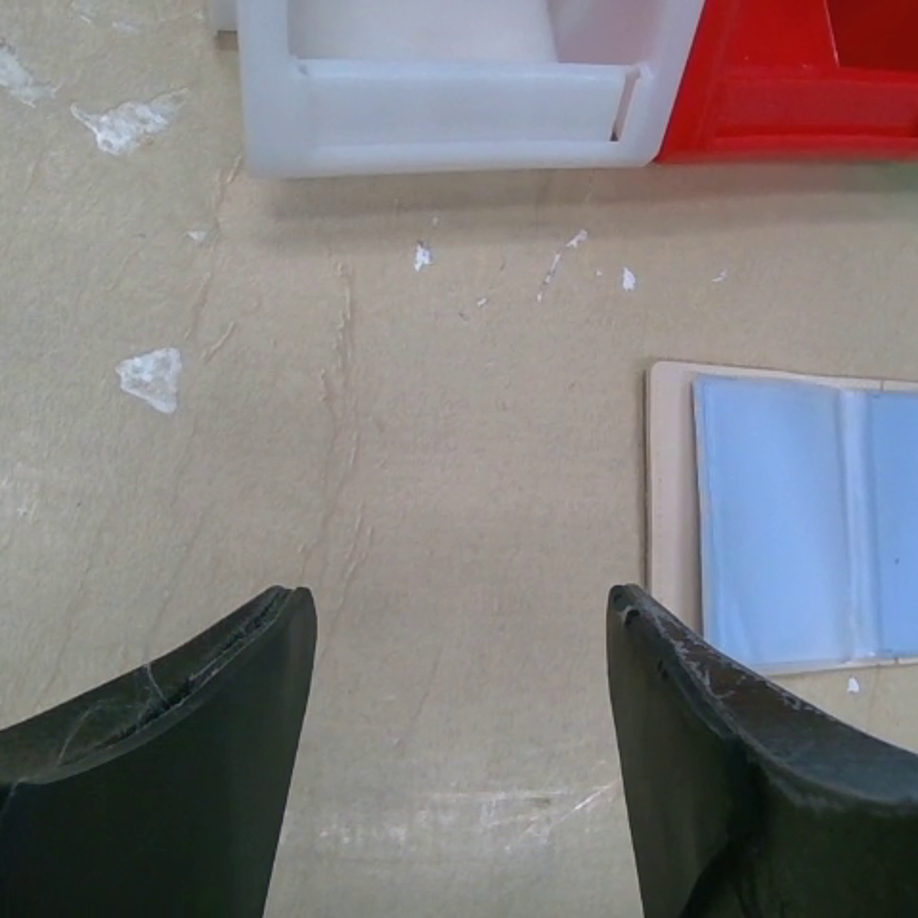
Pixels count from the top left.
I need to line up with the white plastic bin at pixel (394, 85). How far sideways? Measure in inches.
0.7 inches left

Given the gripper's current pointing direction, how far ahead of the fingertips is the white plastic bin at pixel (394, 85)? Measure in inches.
4.8 inches

